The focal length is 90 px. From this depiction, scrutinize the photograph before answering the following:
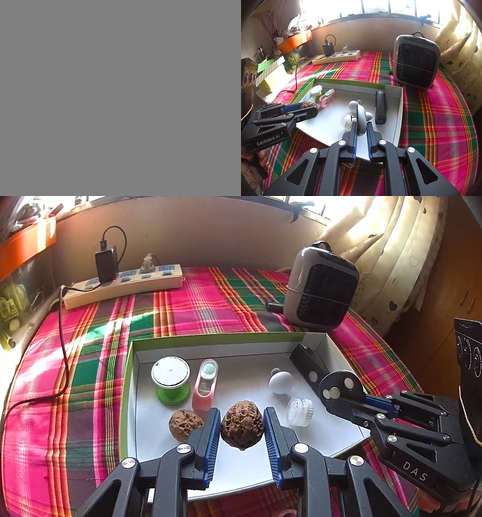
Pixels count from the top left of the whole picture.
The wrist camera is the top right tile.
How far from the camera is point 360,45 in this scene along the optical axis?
1.533ft

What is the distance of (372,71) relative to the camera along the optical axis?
0.30 meters

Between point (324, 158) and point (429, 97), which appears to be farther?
point (429, 97)

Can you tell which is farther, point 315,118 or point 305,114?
point 315,118

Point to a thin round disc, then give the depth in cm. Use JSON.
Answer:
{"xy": [361, 120], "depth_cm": 11.1}

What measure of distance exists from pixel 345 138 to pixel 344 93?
16.2 cm

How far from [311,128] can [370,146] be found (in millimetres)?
156

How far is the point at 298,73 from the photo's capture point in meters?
0.41

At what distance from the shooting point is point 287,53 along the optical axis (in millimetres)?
416

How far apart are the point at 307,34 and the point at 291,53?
0.16 meters

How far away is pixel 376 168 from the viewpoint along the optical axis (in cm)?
11.6

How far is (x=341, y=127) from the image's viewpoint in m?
0.17

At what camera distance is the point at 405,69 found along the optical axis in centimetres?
19.6

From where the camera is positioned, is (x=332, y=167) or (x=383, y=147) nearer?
(x=332, y=167)

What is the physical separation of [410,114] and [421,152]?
8.3 cm

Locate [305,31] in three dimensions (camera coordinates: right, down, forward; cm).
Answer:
(-34.0, -42.9, 37.0)

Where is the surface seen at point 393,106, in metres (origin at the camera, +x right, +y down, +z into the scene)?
(0.070, 0.012, 0.189)

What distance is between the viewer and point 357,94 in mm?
225
